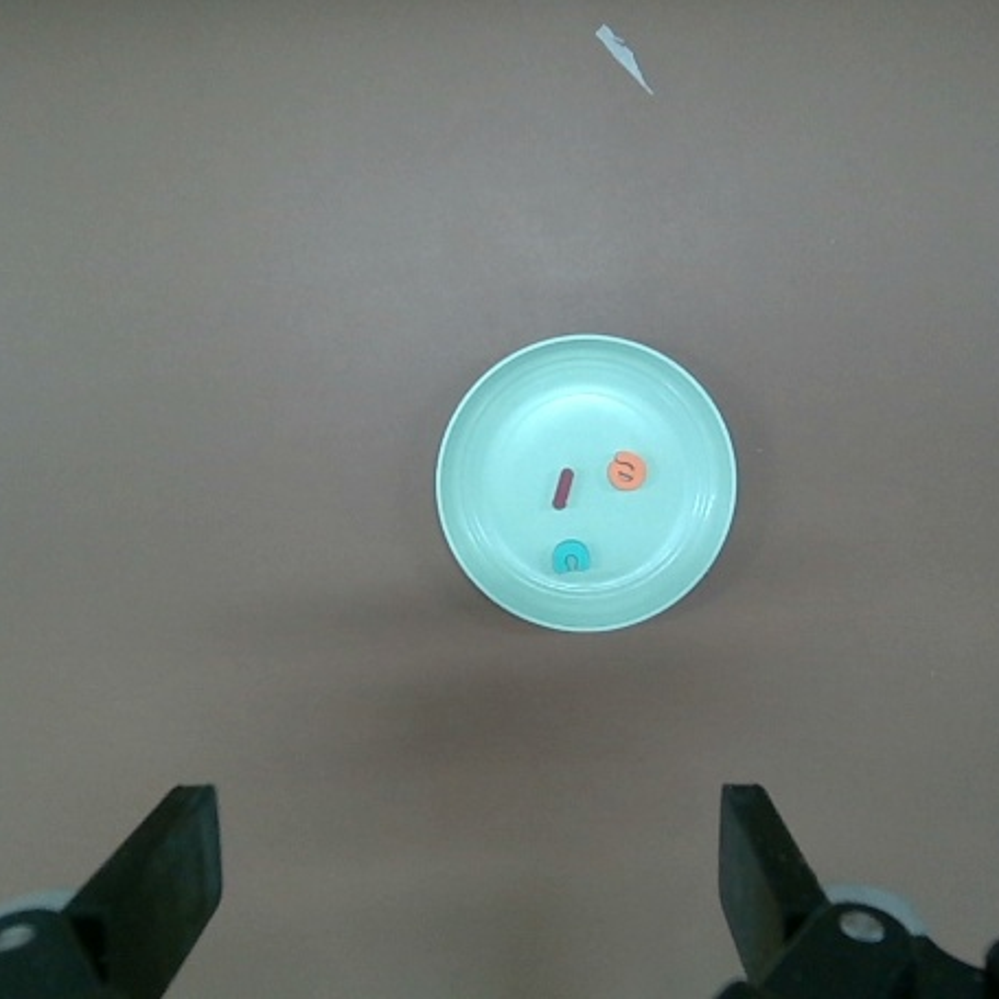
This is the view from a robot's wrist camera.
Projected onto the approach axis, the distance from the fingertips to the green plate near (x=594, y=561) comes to 16.5 inches.
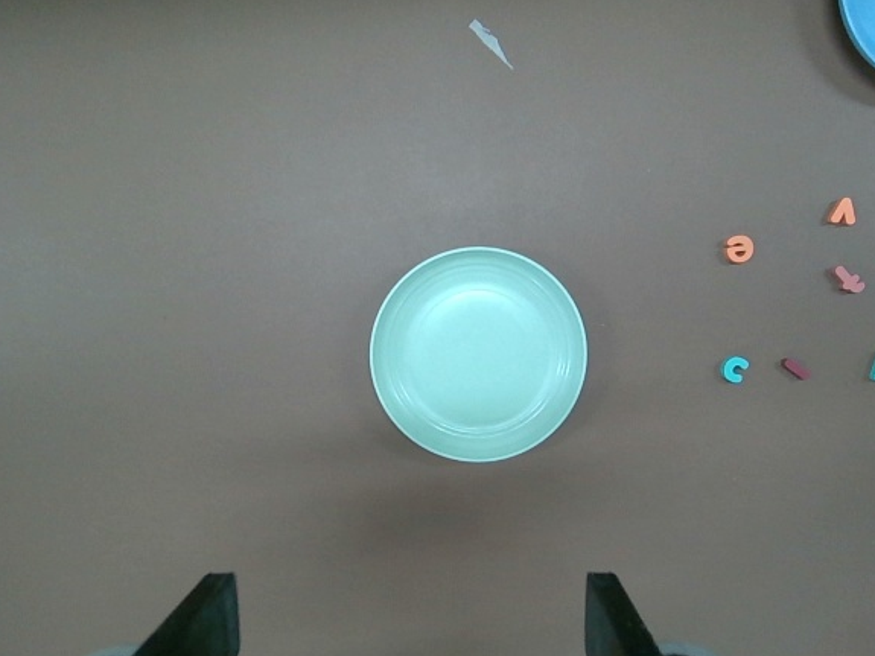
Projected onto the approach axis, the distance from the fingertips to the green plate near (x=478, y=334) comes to 15.6 inches.
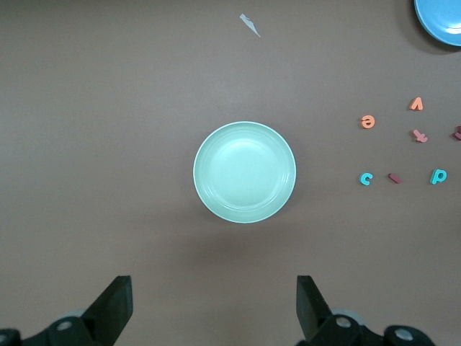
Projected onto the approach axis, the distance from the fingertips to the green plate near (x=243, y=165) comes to 15.6 inches.
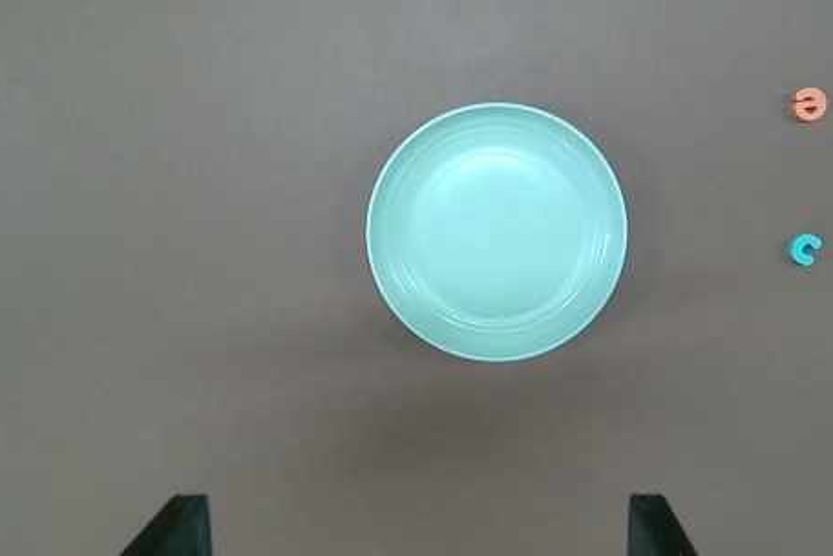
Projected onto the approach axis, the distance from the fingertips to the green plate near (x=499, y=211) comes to 15.6 inches.
